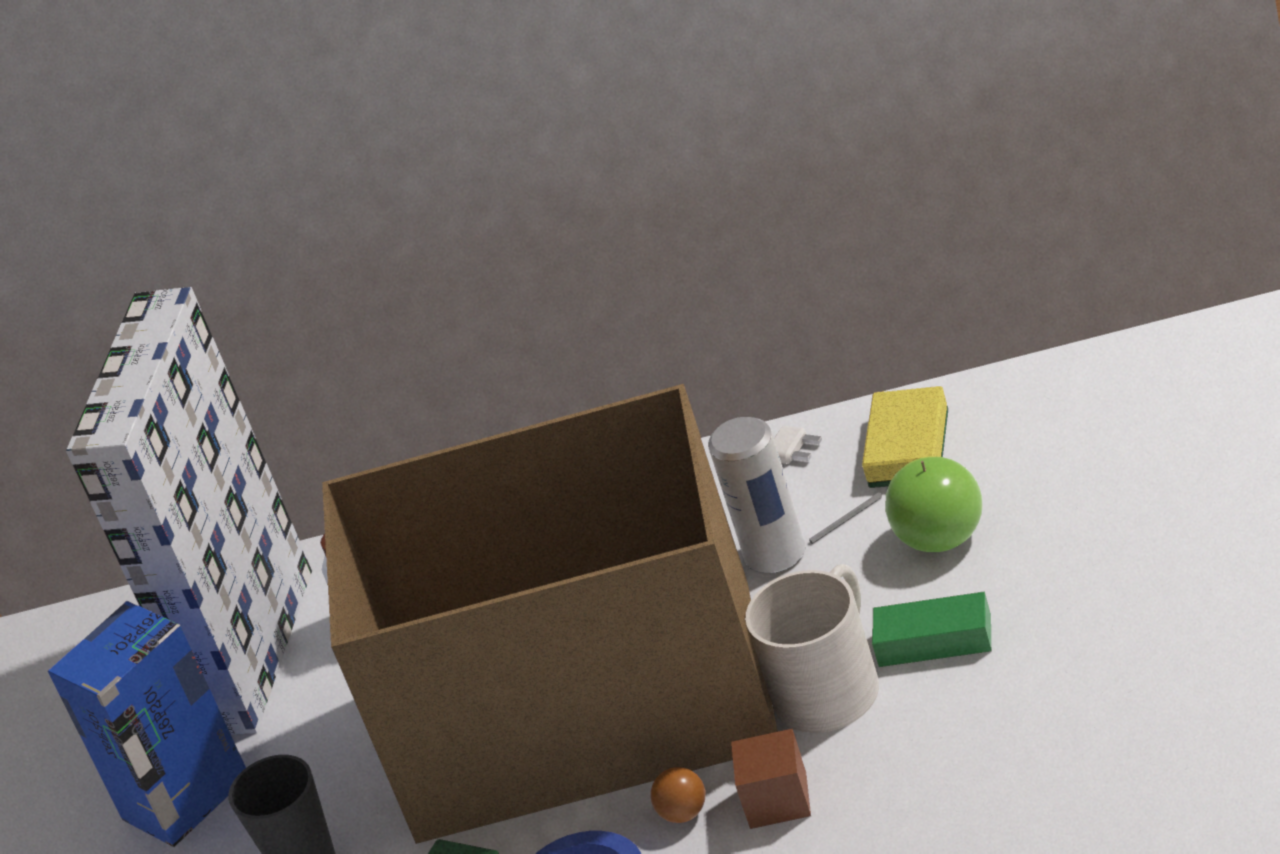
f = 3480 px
**Checking: how far is the charger at (793, 443) from my camera right now?**
3.00 meters.

**Need depth of the block at (771, 779) from the camera.**
2.64 meters.

**What's the range from the camera to the box at (931, 629)?**
2.75 meters.

**Need depth of the spot at (947, 545) from the camera.**
2.83 meters.

**camera to the spot at (295, 692) longer than camera to the spot at (912, 366)? Return a boolean.**
False

**Quick one: depth of the spot at (326, 790)?**
2.83 meters.

**What's the distance from my viewpoint to the spot at (740, 674)?**
2.68 meters.

